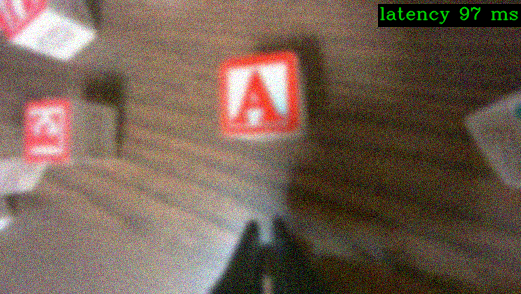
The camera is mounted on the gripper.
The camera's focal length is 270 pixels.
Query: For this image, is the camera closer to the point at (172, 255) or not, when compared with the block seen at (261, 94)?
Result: no
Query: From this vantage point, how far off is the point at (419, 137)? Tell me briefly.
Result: Depth: 10.8 centimeters.
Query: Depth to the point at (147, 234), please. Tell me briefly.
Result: About 14.2 centimeters.
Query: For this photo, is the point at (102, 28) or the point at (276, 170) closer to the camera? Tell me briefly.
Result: The point at (276, 170) is closest.
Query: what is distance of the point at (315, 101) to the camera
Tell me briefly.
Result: Its depth is about 12.0 centimeters.
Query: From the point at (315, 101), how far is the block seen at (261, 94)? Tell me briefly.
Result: Roughly 3.5 centimeters.
